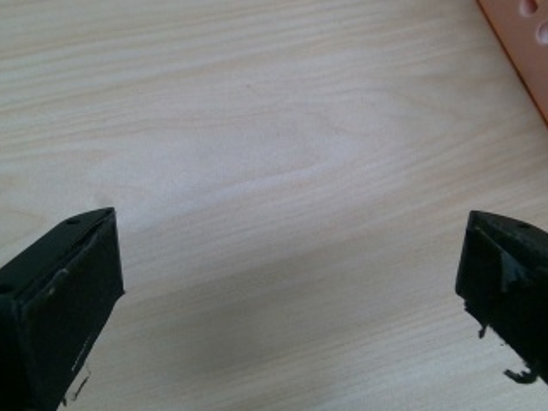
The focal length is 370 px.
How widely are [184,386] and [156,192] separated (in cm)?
7.5

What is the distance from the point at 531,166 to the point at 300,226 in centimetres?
10.8

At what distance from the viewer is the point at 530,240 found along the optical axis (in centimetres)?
7.8

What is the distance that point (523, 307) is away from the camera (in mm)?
78

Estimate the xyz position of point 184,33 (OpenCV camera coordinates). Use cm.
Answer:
(-4.3, -8.2, 17.5)

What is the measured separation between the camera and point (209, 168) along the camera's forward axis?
0.513 ft

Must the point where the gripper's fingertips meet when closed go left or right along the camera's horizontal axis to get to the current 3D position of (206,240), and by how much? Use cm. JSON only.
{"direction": "left", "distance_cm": 3.1}

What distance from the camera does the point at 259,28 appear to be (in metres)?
0.179

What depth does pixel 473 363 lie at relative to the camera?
0.470 feet

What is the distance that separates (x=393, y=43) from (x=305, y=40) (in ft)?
0.140

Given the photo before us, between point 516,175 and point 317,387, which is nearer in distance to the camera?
point 317,387

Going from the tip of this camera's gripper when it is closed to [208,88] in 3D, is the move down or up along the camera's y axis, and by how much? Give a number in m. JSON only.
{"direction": "up", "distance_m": 0.061}

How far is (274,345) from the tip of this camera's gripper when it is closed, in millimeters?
51

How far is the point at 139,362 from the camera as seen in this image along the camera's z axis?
13.3 cm

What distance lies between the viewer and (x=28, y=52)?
0.165 m

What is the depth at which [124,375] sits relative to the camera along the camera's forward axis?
131mm

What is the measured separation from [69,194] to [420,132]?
0.154 meters

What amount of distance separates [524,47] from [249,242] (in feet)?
0.502

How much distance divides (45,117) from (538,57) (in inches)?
8.59

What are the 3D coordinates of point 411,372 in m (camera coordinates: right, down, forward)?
(0.051, 0.062, 0.140)

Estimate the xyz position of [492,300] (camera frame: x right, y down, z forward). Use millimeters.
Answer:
(49, 22, 86)

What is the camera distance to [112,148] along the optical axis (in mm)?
155

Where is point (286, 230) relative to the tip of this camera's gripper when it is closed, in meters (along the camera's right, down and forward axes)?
(0.001, 0.003, 0.038)

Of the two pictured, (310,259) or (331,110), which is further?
(331,110)

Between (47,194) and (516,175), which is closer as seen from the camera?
(47,194)
